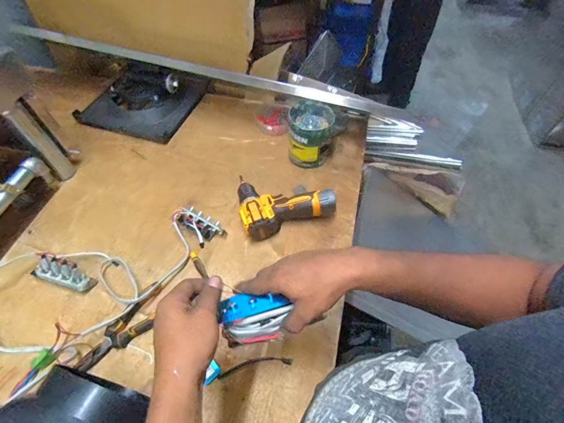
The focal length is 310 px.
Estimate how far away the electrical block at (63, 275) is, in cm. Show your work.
Edge pixels: (37, 263), (96, 283)
Real size: about 12.3 cm
Size in the image = sqrt((96 - 37)^2 + (283 - 263)^2) = 62 px
Distance = focal length * real size / size in the image = 310 * 12.3 / 62 = 61.5 cm
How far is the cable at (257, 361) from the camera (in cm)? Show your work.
Edge pixels: (218, 374), (292, 359)
Real size: about 13.0 cm
Size in the image = sqrt((292 - 218)^2 + (374 - 359)^2) = 76 px
Distance = focal length * real size / size in the image = 310 * 13.0 / 76 = 53.0 cm
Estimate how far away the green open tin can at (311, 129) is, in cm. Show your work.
Edge pixels: (311, 100), (311, 168)
Real size: about 16.7 cm
Size in the image = 168 - 100 = 68 px
Distance = focal length * real size / size in the image = 310 * 16.7 / 68 = 76.1 cm
